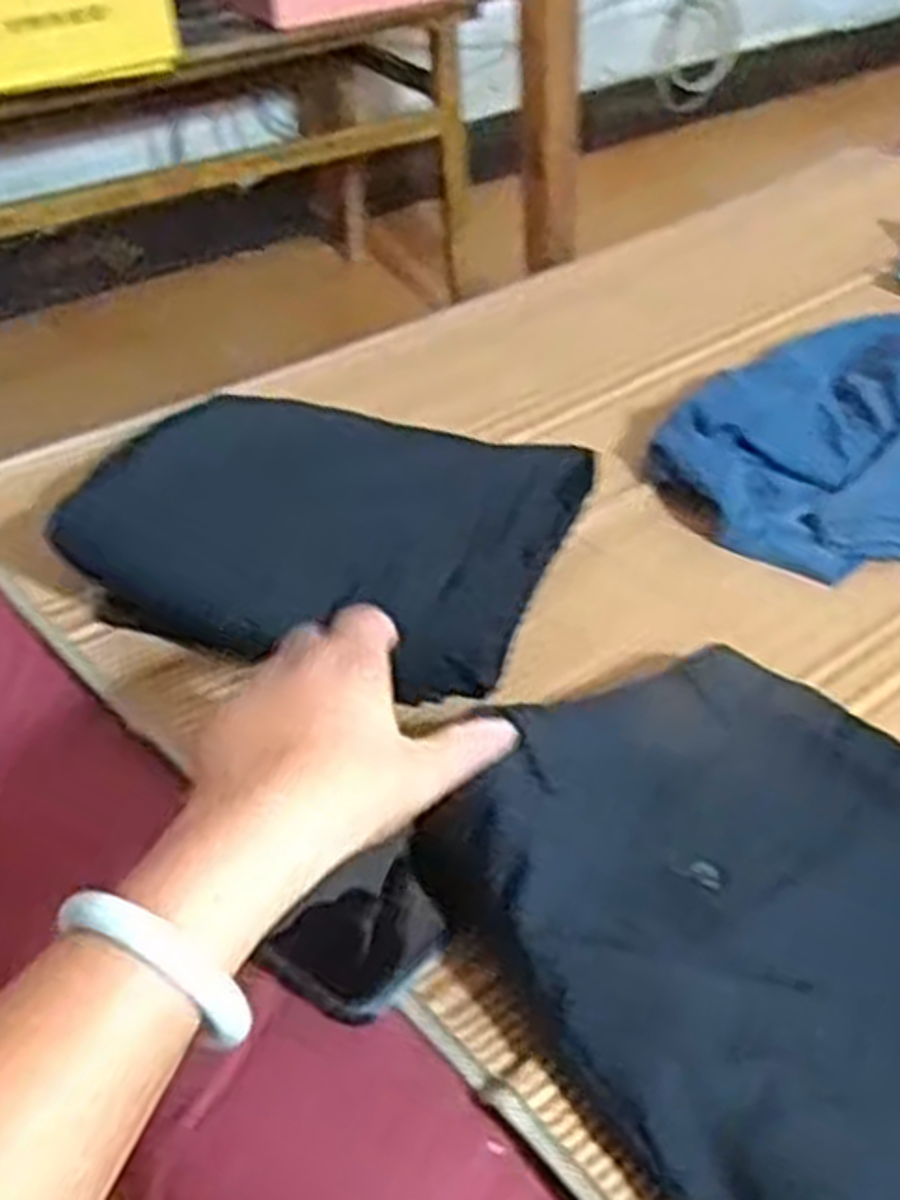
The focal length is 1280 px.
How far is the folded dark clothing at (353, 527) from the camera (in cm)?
75.3
